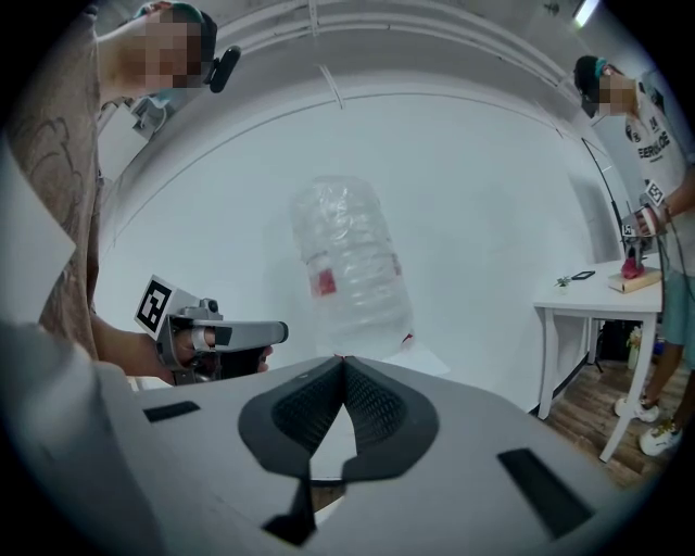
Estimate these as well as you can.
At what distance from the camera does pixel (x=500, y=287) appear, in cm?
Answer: approximately 58.7 cm
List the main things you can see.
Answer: Gripper jaws, clear plastic bundle, two people, handheld devices, white table
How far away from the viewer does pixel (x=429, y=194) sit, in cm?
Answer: approximately 64.7 cm
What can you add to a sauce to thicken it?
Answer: Cornstarch mixed with cold water
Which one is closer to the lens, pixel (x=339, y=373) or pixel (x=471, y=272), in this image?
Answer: pixel (x=339, y=373)
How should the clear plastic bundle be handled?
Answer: Grip it gently so the thin plastic doesn't get crushed or torn.
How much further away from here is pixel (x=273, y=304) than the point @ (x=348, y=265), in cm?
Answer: approximately 26.6 cm
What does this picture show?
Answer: A fisheye view past a gripper's jaws shows a clear wrapped plastic bundle against a white surface, with two people holding handheld devices nearby.
